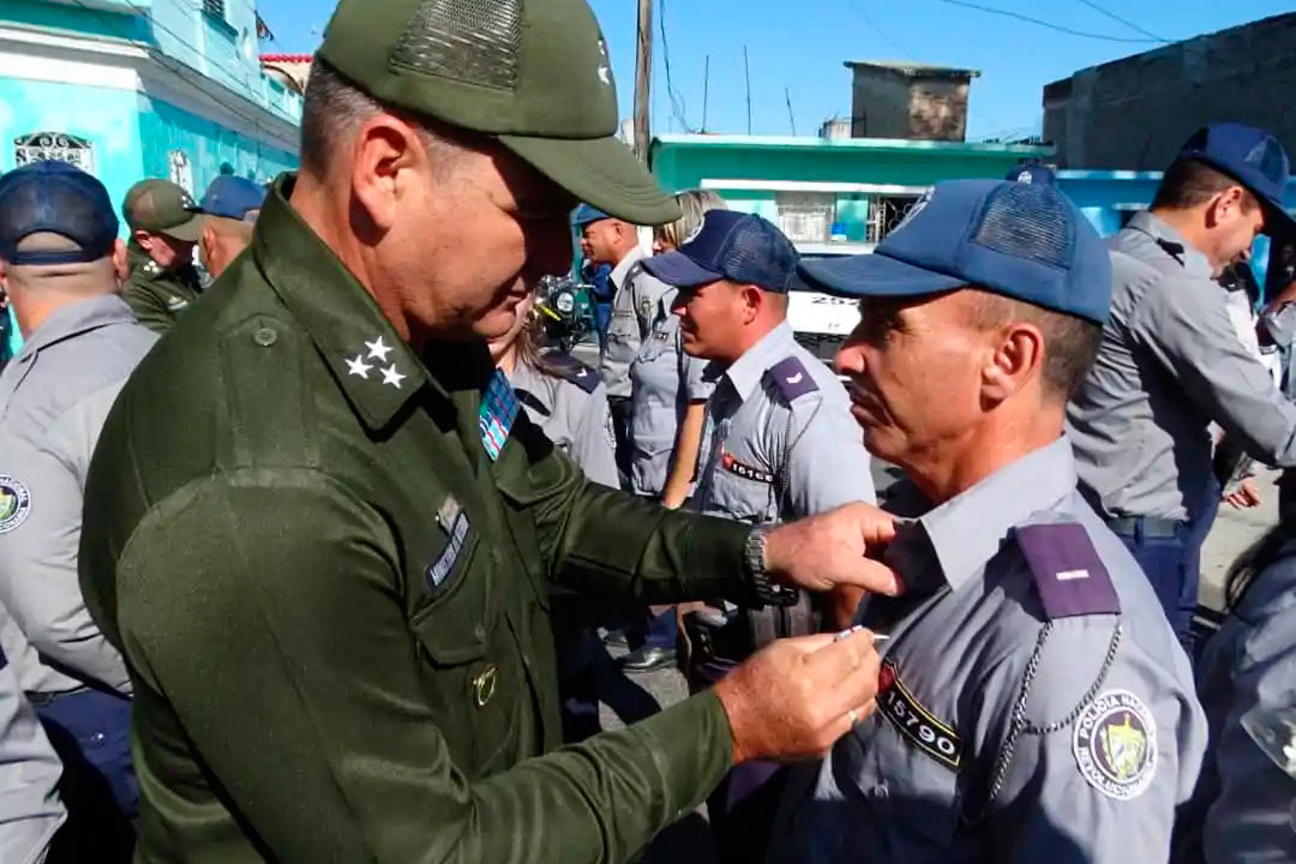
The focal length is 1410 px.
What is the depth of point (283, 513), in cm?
118.4
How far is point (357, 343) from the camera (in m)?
1.293
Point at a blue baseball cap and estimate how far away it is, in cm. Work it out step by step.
Pixel: (984, 250)
Edges: (797, 268), (1105, 247)
Apparent size = sqrt((1105 - 797)**2 + (268 - 247)**2) = 309 px
Actual size ~ 31.8 cm
Depth = focal length * actual size / apparent size = 1410 * 31.8 / 309 = 145.1 cm
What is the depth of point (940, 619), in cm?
144.1
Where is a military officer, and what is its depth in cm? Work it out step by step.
Pixel: (625, 312)
Edges: (606, 214), (630, 484)
Apparent size = sqrt((630 - 606)**2 + (484 - 214)**2) = 271 px
Actual size ~ 79.5 cm
Depth = focal length * actual size / apparent size = 1410 * 79.5 / 271 = 413.6 cm
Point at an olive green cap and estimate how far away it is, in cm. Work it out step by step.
Pixel: (162, 210)
Edges: (126, 196), (201, 226)
Apparent size = sqrt((201 - 126)**2 + (226 - 196)**2) = 81 px
Actual size ~ 21.8 cm
Depth = focal length * actual size / apparent size = 1410 * 21.8 / 81 = 379.5 cm
